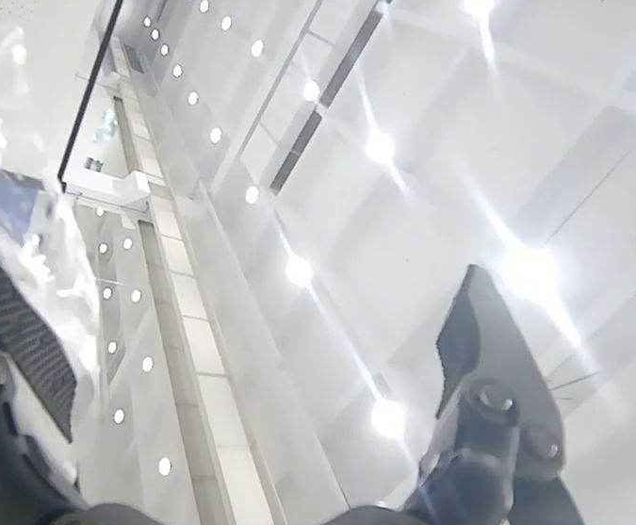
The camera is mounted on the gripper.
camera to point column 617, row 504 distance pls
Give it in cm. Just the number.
534.2
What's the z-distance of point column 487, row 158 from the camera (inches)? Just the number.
280.2
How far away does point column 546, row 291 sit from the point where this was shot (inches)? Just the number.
251.7
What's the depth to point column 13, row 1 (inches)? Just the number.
64.0
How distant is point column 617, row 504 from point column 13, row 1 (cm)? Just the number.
695.1
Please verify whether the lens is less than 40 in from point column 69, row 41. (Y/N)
N
